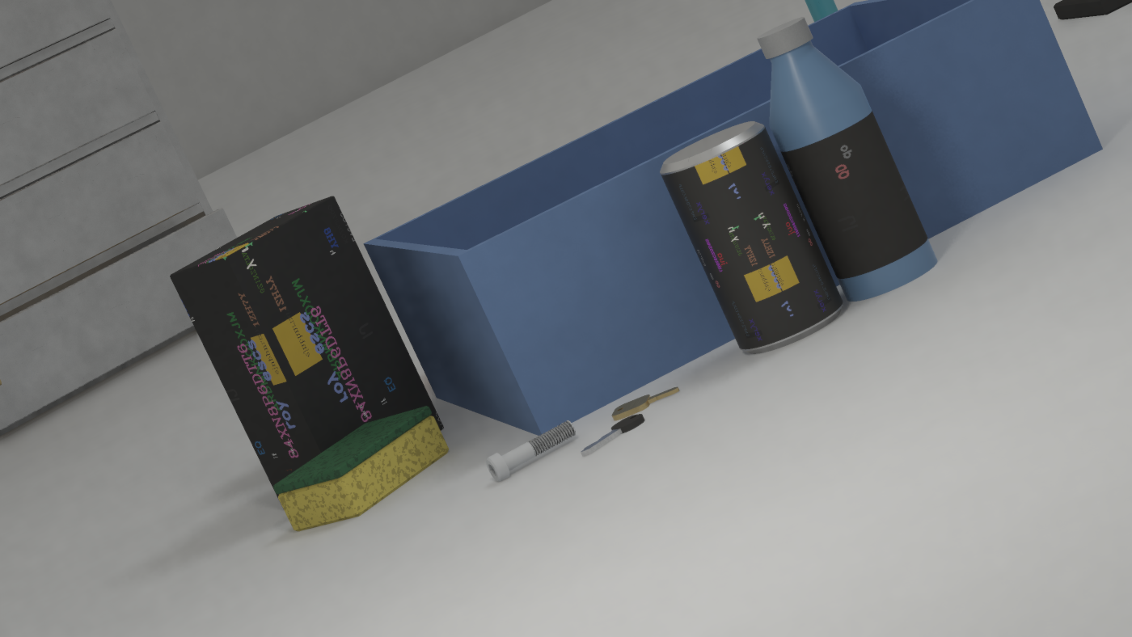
Of pixel 441,68 and the can at 752,238, the camera is closer to the can at 752,238.
From the look of it, the box at 299,335 is 1.74 metres from the camera.
Along the camera's viewing axis, pixel 1010,130 is 1.71 metres out.
The bolt at 528,450 sits 1.58 metres from the camera.
Between the bolt at 528,450 and the can at 752,238, the distance is 0.18 metres.
Looking through the camera, the sponge at 361,469 is about 1.67 metres away.
From where the picture was taken, pixel 1003,186 is about 1.71 metres away.
Measured from the camera, pixel 10,69 is 2.92 metres away.
